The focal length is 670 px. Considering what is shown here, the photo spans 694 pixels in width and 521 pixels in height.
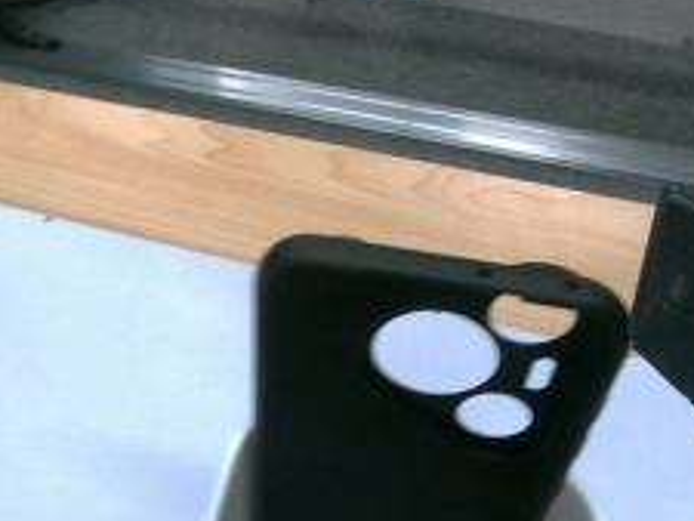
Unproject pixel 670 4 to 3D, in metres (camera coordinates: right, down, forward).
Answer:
(0.668, -0.536, 1.467)

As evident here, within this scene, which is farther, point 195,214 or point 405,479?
point 195,214

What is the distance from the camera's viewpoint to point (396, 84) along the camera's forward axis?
1.323 meters

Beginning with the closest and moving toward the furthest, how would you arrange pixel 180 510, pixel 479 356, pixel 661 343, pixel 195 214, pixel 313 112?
pixel 661 343 < pixel 180 510 < pixel 479 356 < pixel 195 214 < pixel 313 112

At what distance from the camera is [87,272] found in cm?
31.8

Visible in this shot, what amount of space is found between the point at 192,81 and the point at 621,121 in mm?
811

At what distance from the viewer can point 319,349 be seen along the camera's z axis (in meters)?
0.156

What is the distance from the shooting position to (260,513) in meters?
0.195

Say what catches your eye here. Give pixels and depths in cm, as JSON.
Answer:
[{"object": "black phone case", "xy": [405, 445], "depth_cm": 17.6}]

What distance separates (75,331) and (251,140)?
6.12 inches

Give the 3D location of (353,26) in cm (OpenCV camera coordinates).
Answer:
(1.1, -49.8, 141.2)

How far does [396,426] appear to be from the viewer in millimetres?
172

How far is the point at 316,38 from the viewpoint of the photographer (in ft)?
4.564

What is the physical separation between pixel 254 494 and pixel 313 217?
193mm

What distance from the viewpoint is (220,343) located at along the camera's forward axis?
30.0 centimetres

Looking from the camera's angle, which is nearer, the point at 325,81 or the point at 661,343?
the point at 661,343

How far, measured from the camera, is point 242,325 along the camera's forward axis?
30.6 centimetres

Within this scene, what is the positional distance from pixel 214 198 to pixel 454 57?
1.106 m
